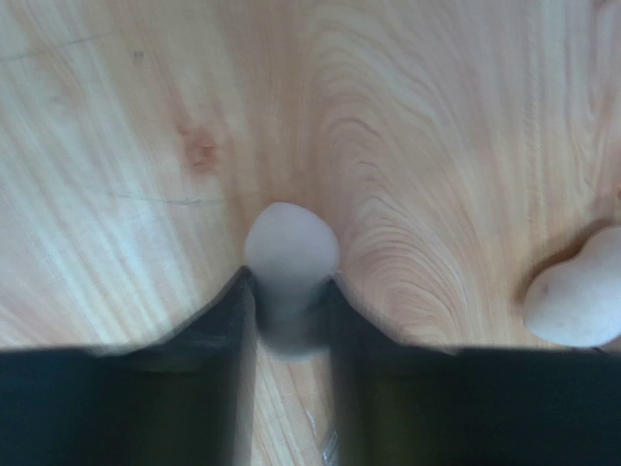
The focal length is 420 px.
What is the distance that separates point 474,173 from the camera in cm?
15.7

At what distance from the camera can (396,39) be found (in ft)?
0.434

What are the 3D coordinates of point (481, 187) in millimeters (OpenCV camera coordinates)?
(64, -17, 160)

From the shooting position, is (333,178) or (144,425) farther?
(333,178)

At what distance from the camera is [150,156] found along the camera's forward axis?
0.131 meters

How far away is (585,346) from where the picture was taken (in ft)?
0.545

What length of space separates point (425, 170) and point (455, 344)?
0.085 meters

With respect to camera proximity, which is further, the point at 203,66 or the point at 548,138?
the point at 548,138

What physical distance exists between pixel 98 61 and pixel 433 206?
0.122 m

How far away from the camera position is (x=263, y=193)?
144 millimetres

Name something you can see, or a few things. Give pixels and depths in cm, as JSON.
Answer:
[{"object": "tan sponge", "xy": [611, 287], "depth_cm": 15.0}, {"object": "pale sponge", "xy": [290, 238], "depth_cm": 13.5}]

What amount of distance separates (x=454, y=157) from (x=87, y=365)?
144mm

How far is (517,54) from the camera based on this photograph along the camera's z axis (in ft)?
0.466

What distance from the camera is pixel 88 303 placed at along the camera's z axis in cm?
14.8

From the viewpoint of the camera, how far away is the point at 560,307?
162 millimetres

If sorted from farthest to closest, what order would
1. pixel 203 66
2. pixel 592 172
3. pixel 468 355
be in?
pixel 592 172 → pixel 203 66 → pixel 468 355

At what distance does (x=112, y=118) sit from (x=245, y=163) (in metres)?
0.043

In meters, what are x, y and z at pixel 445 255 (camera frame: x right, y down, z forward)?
(0.054, 0.009, 0.169)
